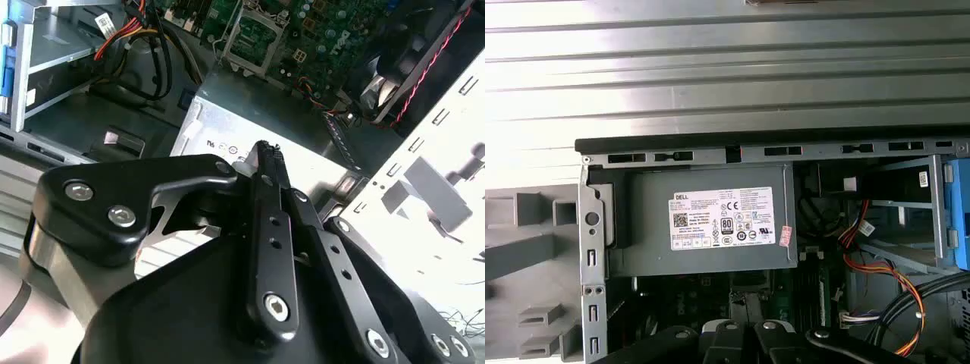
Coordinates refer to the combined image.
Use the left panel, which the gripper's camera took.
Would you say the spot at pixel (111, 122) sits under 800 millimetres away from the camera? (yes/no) Yes.
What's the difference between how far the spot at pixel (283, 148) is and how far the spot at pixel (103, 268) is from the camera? 150 millimetres.
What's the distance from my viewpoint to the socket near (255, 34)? 304 millimetres.
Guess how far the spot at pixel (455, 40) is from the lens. Maybe 182 millimetres.
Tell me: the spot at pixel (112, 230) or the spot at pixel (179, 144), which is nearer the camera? That would be the spot at pixel (112, 230).
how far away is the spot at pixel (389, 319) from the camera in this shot Maybe 89 millimetres.
